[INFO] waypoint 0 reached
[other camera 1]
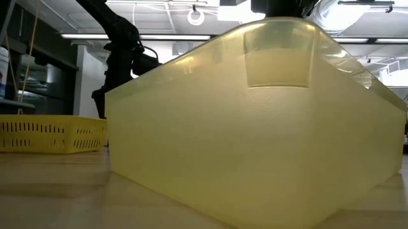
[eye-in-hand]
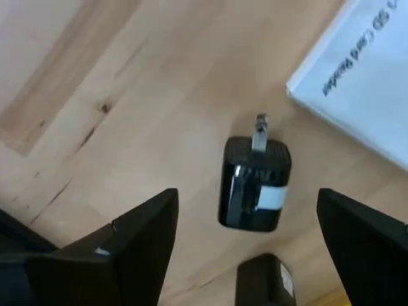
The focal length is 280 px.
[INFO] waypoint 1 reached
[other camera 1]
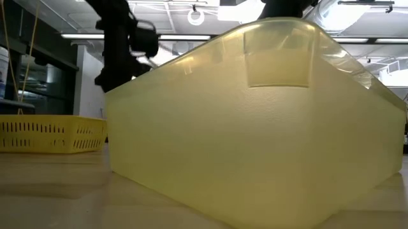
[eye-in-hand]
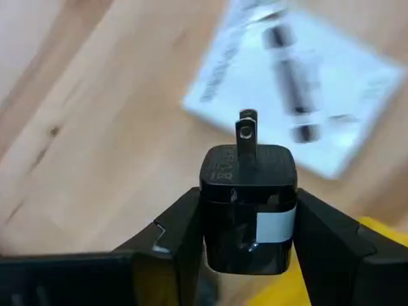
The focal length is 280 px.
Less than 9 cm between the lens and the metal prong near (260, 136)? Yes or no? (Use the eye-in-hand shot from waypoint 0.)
No.
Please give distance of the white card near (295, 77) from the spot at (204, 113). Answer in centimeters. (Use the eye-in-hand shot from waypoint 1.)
6 cm.
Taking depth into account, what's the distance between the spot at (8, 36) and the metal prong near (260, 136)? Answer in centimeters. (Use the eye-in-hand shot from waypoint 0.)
14 cm.
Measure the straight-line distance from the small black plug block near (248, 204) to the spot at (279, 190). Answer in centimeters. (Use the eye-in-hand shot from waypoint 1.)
1 cm.
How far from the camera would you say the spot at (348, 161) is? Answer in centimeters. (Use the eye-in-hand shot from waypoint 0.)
15 cm.
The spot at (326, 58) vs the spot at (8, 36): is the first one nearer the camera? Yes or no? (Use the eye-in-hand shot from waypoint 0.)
Yes.
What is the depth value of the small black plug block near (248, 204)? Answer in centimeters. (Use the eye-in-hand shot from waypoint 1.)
9 cm.
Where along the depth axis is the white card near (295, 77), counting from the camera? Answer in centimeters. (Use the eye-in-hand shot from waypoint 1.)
17 cm.
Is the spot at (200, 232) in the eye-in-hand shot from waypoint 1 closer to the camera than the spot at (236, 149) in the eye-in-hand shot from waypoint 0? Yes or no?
Yes.
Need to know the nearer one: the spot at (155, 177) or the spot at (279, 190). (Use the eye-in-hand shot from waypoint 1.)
The spot at (279, 190).
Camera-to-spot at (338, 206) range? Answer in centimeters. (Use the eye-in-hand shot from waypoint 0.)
9 cm.
